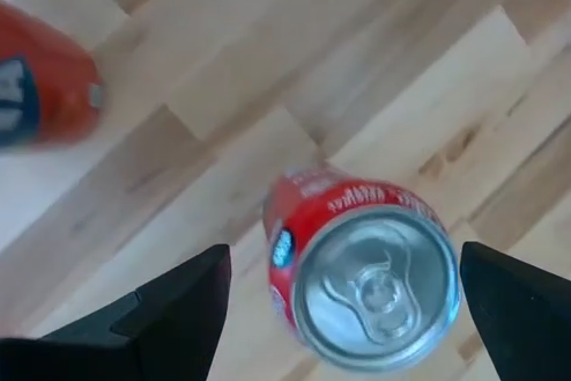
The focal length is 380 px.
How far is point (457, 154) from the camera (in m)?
0.244
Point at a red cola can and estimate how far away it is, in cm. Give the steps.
Pixel: (364, 277)
Edges: (354, 178), (372, 370)
Apparent size = √((372 - 354)² + (370 - 178)²) = 193 px
True size ≈ 6.2 cm
Depth = focal length × true size / apparent size = 380 × 6.2 / 193 = 12.2 cm
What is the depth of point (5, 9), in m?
0.142
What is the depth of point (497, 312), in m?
0.087
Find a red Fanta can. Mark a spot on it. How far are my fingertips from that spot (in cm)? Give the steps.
Where the fingertips would meet: pixel (347, 263), depth ≈ 11.0 cm
Red Fanta can: pixel (21, 82), depth ≈ 13.5 cm
Forward = object depth - fingertip depth = 13.5 - 11.0 = 2.5 cm
Right of the fingertips ≈ -11.6 cm
Down from the fingertips ≈ -6.1 cm
Total distance = √(forward² + right² + down²) = √(2.5² + (-11.6)² + (-6.1)²) = 13.3 cm
